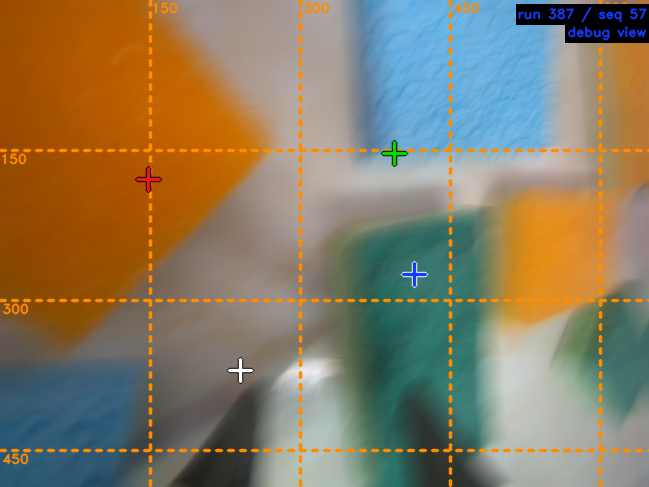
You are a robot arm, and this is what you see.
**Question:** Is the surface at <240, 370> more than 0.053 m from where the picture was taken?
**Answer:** Yes.

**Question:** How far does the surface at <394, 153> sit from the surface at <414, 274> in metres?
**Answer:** 0.045 m.

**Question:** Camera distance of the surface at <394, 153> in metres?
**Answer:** 0.104 m.

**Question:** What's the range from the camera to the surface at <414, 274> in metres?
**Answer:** 0.107 m.

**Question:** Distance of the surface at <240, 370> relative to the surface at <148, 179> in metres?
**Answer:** 0.068 m.

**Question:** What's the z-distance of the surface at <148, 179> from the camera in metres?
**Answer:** 0.068 m.

